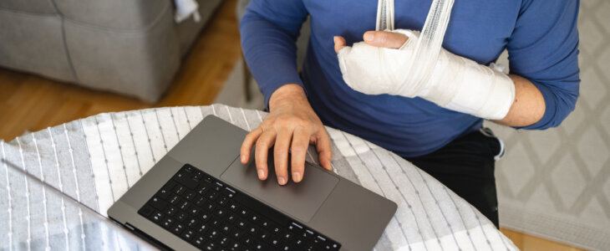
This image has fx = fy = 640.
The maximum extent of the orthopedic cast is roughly 254 millimeters.
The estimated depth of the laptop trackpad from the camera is 833 millimeters.
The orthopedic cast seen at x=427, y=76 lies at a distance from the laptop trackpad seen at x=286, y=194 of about 257 millimeters.
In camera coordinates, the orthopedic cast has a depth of 885 millimeters.
